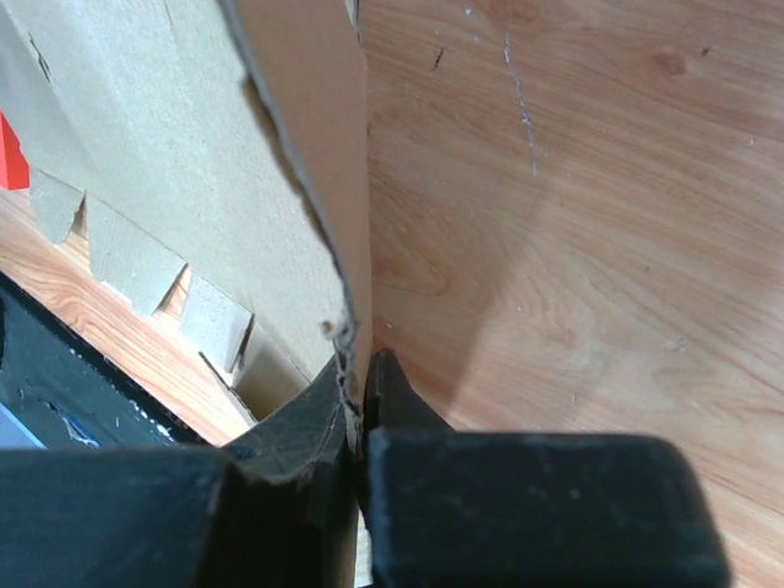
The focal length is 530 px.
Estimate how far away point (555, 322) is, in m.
0.184
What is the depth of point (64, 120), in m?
0.259
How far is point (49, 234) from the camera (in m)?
0.337
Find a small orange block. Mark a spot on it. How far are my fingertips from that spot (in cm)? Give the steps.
Where the fingertips would meet: pixel (368, 354), depth: about 14.9 cm
Small orange block: pixel (6, 162), depth: about 32.0 cm
Forward = object depth - fingertip depth = 32.0 - 14.9 = 17.1 cm
Right of the fingertips: about -22.9 cm
Down from the fingertips: about -9.7 cm
Distance = sqrt(forward^2 + right^2 + down^2) = sqrt(17.1^2 + (-22.9)^2 + (-9.7)^2) = 30.2 cm
